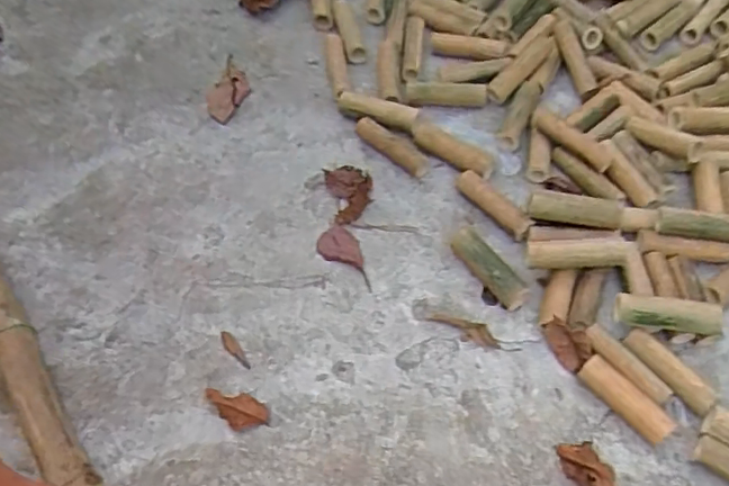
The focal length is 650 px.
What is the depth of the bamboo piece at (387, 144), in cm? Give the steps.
Edge pixels: (356, 121), (426, 170)
Actual span ≈ 18.7 cm
Span in the image = √((426 - 356)² + (170 - 121)²) = 85 px
Depth = focal length × actual span / span in the image = 650 × 18.7 / 85 = 143.0 cm
